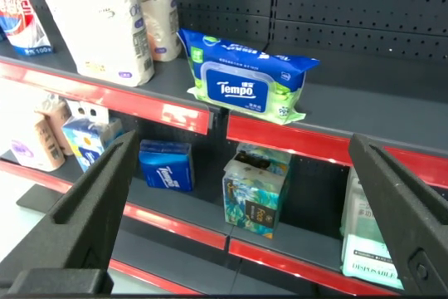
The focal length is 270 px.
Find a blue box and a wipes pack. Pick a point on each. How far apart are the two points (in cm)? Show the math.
Blue box: pixel (165, 157), depth ~ 66.7 cm
Wipes pack: pixel (248, 81), depth ~ 36.2 cm
Difference across the image ~ 20.6 cm
Depth difference = 66.7 - 36.2 = 30.5 cm
Straight-line distance = sqrt(difference across the image**2 + depth difference**2) = sqrt(20.6**2 + 30.5**2) = 36.8 cm
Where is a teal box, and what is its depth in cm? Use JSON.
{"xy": [90, 135], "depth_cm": 64.4}
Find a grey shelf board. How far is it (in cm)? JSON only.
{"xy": [412, 103], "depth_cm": 43.0}
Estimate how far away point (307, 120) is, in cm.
39.6
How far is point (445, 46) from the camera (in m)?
0.501
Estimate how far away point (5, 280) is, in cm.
6.3
